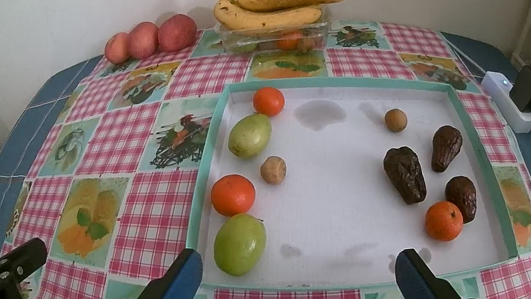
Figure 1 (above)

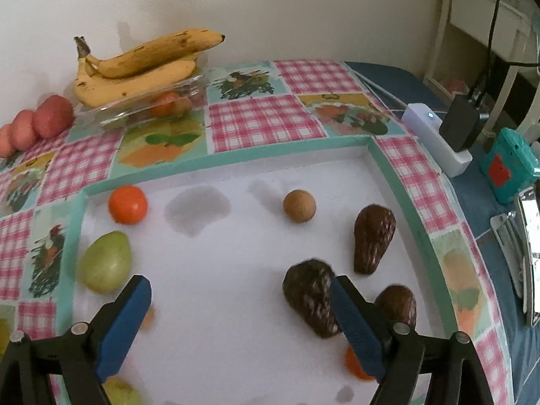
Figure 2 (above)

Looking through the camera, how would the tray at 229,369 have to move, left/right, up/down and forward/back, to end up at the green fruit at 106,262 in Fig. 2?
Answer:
Left 3.5 in, up 2.8 in and forward 0.5 in
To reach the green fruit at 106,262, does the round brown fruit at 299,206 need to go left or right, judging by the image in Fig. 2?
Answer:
Left
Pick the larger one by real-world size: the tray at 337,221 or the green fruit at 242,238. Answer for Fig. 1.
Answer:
The tray
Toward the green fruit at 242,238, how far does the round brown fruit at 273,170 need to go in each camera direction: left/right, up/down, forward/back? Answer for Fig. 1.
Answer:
Left 0.8 in, down 2.1 in and back 2.0 in
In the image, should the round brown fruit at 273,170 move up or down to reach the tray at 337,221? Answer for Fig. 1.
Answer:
Down
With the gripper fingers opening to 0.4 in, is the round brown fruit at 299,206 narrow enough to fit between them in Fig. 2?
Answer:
No
